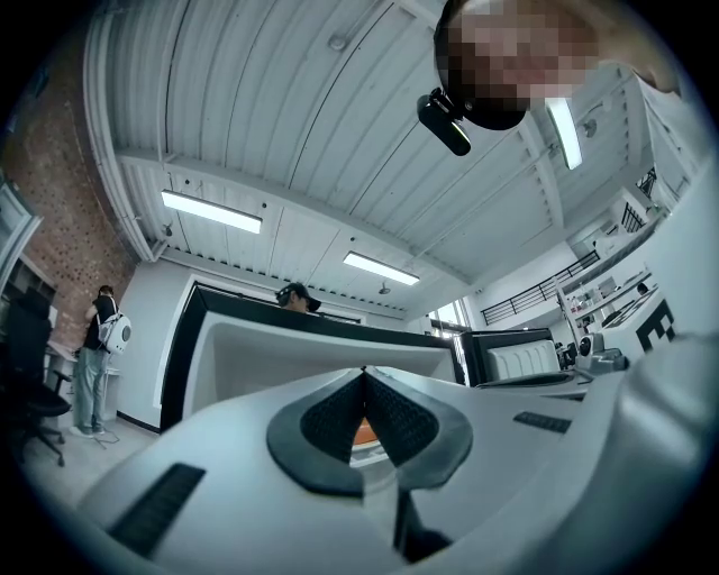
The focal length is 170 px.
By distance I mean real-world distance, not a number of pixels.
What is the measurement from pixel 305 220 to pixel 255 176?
755 mm

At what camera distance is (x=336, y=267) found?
110.95 inches

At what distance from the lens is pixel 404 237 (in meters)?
2.257

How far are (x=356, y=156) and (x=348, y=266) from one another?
1706mm

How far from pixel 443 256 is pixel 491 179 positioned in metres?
1.357

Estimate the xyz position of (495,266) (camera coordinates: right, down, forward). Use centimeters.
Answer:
(251.2, -38.1, 268.0)

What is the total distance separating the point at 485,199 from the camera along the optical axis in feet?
5.405

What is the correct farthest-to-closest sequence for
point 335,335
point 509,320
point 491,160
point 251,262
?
1. point 509,320
2. point 251,262
3. point 491,160
4. point 335,335

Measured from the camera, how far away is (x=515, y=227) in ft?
6.484

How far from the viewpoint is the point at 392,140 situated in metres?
1.231

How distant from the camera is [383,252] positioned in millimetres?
2505

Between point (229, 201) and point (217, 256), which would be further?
point (217, 256)

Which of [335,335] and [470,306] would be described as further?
[470,306]

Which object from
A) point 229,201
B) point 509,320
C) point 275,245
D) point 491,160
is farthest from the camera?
point 509,320

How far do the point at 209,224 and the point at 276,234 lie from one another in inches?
40.33

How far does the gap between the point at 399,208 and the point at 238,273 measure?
2.874 metres

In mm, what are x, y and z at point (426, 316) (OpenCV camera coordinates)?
(2055, 923, 5143)

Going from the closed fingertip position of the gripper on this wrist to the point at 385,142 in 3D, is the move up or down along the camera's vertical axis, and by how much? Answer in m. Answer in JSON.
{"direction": "up", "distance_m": 1.356}

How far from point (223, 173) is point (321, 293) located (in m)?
2.639

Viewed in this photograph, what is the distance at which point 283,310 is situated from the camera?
0.592ft

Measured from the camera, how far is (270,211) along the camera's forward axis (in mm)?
1800

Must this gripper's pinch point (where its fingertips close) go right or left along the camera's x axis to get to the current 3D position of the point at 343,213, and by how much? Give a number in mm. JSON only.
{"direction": "left", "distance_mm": 216}

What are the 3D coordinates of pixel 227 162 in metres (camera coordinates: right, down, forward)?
(-1.345, -1.258, 1.208)

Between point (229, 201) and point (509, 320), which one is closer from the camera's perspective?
point (229, 201)

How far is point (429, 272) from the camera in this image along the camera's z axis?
3.000 m

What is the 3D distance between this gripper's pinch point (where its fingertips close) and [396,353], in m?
0.150

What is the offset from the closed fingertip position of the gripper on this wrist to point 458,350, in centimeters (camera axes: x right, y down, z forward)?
(18.4, 7.3, 18.7)
